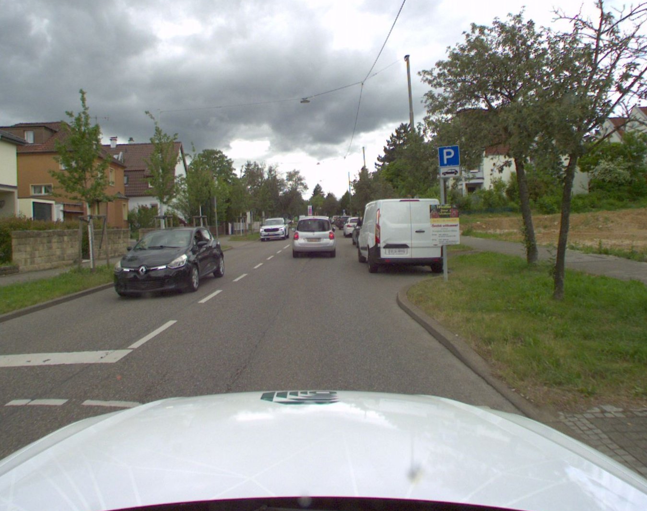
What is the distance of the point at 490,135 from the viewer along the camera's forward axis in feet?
32.9

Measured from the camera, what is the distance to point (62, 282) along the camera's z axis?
38.7 feet

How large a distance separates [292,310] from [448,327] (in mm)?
2642

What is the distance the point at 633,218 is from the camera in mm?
28686

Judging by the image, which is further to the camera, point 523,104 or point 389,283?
point 389,283

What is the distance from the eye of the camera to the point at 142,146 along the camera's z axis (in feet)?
161

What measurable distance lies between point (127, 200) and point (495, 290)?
38.5 metres

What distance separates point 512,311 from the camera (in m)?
6.78

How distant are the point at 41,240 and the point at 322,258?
993 centimetres

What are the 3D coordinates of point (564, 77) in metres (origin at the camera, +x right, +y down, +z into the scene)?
(3.41, -2.51, 6.69)

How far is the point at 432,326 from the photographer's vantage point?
20.4ft

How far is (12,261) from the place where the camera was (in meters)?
15.1

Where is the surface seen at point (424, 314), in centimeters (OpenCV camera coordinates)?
(142, 82, 687)

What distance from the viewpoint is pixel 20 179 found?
31.8m

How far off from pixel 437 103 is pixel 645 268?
5670 millimetres

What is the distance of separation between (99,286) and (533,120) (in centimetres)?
999

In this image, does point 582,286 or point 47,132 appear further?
point 47,132

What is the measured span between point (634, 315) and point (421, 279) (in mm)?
4739

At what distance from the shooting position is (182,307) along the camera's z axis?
8165 mm

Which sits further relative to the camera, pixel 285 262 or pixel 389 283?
pixel 285 262

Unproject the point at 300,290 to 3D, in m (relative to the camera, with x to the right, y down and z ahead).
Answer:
(-0.52, 0.71, 9.92)

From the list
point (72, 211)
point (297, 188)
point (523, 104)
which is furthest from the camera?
point (297, 188)

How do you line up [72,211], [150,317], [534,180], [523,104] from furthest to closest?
[534,180], [72,211], [150,317], [523,104]
